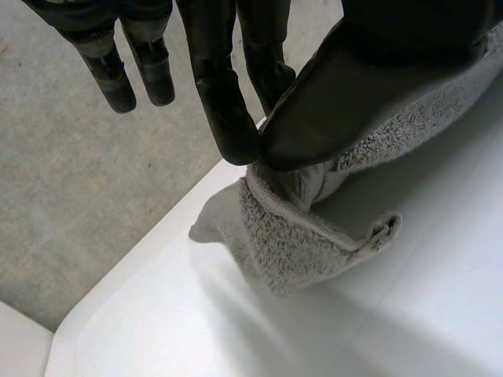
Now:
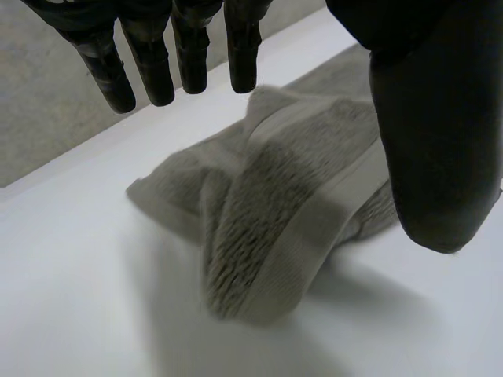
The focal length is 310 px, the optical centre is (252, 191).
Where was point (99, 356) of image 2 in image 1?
out of view
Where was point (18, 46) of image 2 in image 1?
[94, 163]
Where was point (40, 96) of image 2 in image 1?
[115, 196]
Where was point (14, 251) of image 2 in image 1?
[131, 344]
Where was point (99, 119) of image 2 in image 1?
[164, 202]
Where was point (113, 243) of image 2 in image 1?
[211, 326]
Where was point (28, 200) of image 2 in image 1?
[128, 294]
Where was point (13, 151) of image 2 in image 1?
[103, 248]
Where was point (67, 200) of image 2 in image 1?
[160, 289]
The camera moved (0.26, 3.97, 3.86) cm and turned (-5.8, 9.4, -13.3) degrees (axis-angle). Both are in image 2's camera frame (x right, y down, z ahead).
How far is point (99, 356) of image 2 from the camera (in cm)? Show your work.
Match in image 1: out of view, so can't triangulate
Depth ≈ 19.4 cm
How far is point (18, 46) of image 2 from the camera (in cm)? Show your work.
Match in image 1: (94, 163)
Lens distortion: small
Corrected for the turn = (94, 163) rotated by (5.8, -9.4, 13.3) degrees = (36, 80)
Shift in y = 80 − 46 = 34 px
Pixels from centre = 80 − 191 = -111 px
Depth = (focal length × move down − pixels from centre × move ahead) ÷ shift = (310 × 3.97 − (-111) × 3.86) ÷ 34 = (1230.7 − (-428.46)) ÷ 34 = 1659.16 ÷ 34 = 48.8 cm
